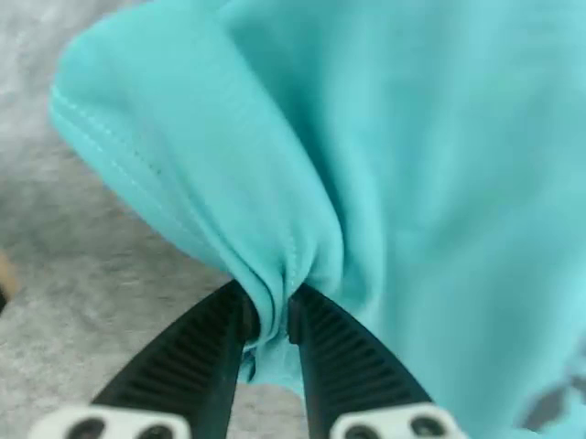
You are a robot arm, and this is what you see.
how far between pixel (209, 201) and the teal shirt seen at (412, 183)
Report lengths in centimetres. Answer in a sentence.
=> The direct distance between pixel (209, 201) and the teal shirt seen at (412, 183) works out to 6.2 centimetres.
How far from the camera would you say the teal shirt seen at (412, 183) is? Report lengths in centimetres. Answer in a sentence.
=> The estimated depth of the teal shirt seen at (412, 183) from the camera is 12.7 centimetres.
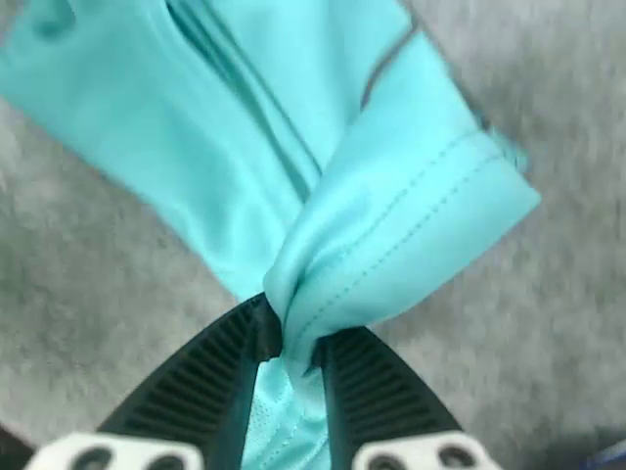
how far between pixel (170, 383) and pixel (510, 452)
Report lengths in centimetres. Answer in a sentence.
=> The direct distance between pixel (170, 383) and pixel (510, 452) works out to 23.6 centimetres.
How far from the camera would you say pixel (406, 447) is? Report lengths in centimetres. Answer in a sentence.
=> The estimated depth of pixel (406, 447) from the camera is 7.4 centimetres.
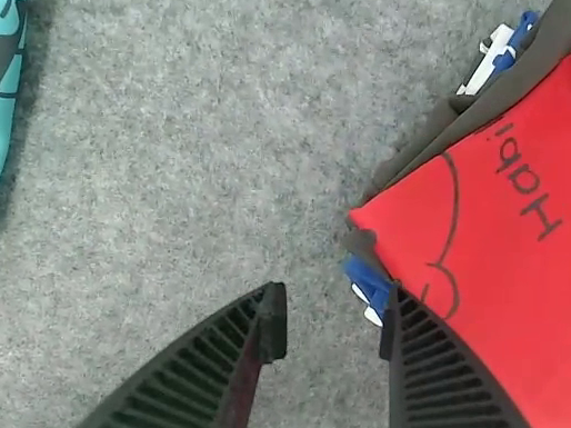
how far between pixel (320, 330) and the red shirt seen at (531, 272)
Report lengths in centimetres. Answer in a sentence.
=> The direct distance between pixel (320, 330) and the red shirt seen at (531, 272) works out to 11.8 centimetres.
How far from the camera would you say pixel (548, 113) is? Report lengths in centimetres. Answer in a sentence.
=> The estimated depth of pixel (548, 113) from the camera is 22.5 centimetres.
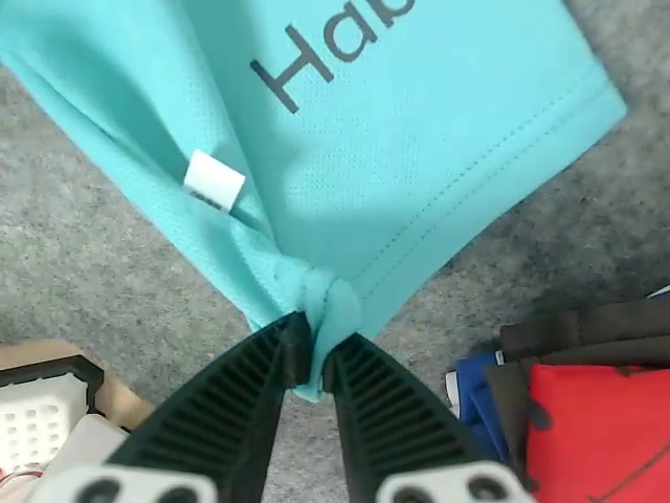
how far between pixel (190, 480) and pixel (561, 194)
Report lengths in centimetres. Answer in a sentence.
=> The direct distance between pixel (190, 480) and pixel (561, 194) works out to 14.9 centimetres.
How far from the camera would you say pixel (61, 167) is? Report lengths in centimetres. Answer in a sentence.
=> The estimated depth of pixel (61, 167) from the camera is 17.2 centimetres.
